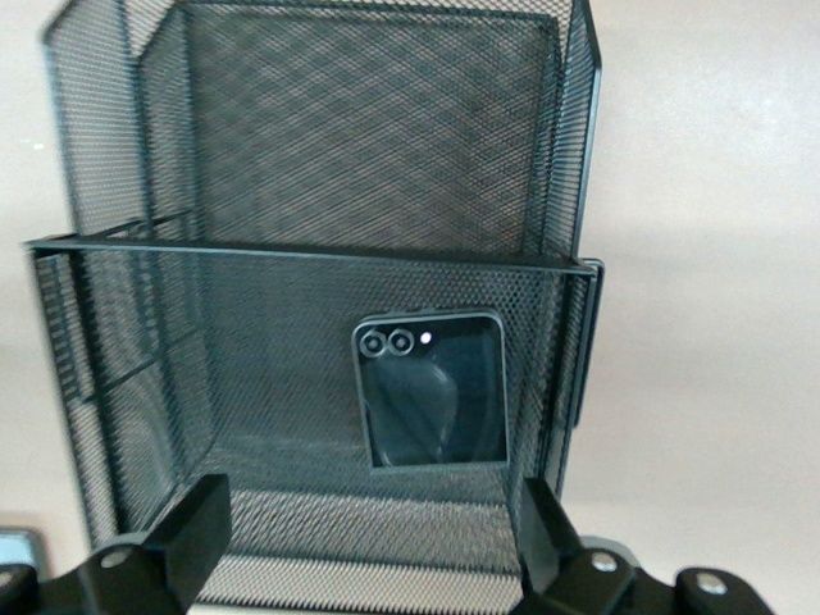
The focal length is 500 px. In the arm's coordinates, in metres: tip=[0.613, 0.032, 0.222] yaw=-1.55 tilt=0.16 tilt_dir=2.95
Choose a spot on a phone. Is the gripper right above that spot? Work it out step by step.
Phone: at (431, 381)
Spot straight below the gripper: (395, 386)
Gap right in the picture ≈ 0.017 m
Gap up in the picture ≈ 0.004 m
Picture right, in the arm's axes = (cos(yaw), sin(yaw)) = (cos(-1.55), sin(-1.55)) = (0.021, -1.000)
Picture up, in the arm's axes = (-sin(yaw), cos(yaw)) = (1.000, 0.021)
Move = gap right · picture right + gap up · picture up = 0.017 · (0.021, -1.000) + 0.004 · (1.000, 0.021) = (0.004, -0.017) m
New position = tip + move = (0.613, 0.032) + (0.004, -0.017) = (0.617, 0.015) m
Length of the move = √(0.004² + (-0.017)²) = 0.017 m
Lined up (within 0.02 m)? 0.017 < 0.02, so yes
